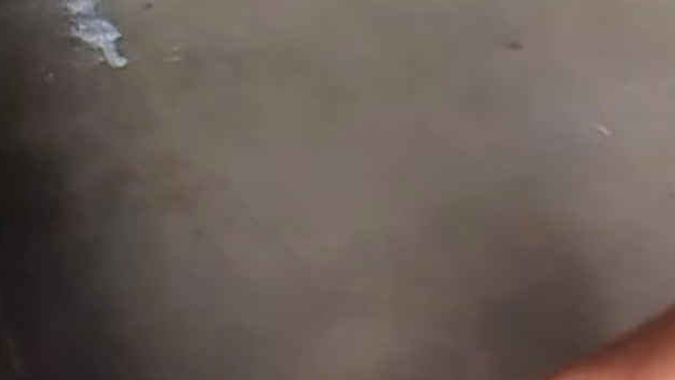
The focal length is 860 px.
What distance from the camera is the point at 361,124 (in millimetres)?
2111

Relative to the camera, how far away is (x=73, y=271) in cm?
163.8

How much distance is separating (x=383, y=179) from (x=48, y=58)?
87.4 cm

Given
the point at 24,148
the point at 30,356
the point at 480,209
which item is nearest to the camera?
the point at 30,356

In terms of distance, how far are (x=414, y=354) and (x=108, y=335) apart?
0.550m

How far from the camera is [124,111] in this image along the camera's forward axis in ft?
6.523

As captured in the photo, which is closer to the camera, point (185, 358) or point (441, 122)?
point (185, 358)

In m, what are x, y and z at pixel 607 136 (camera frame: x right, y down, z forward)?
(0.643, -0.130, 2.106)

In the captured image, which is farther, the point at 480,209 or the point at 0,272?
the point at 480,209

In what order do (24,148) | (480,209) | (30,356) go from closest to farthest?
1. (30,356)
2. (24,148)
3. (480,209)

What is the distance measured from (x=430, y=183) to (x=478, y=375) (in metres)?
0.615

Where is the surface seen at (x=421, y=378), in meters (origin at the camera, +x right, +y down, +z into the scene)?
(0.146, 0.332, 1.569)

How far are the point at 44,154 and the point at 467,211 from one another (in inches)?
38.90

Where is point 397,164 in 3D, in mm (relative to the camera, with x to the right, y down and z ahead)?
(142, -62, 2089)

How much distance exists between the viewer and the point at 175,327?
5.120 feet

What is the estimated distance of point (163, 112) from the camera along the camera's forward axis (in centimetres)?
201.3

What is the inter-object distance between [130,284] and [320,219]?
53.5 centimetres

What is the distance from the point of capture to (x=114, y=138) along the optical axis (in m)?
1.928

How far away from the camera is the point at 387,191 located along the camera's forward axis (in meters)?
2.069

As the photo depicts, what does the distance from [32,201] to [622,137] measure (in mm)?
1372

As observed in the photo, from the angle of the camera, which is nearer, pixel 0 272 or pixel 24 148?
pixel 0 272

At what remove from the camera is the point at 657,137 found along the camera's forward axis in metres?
2.122

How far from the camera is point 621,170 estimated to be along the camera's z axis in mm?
2084
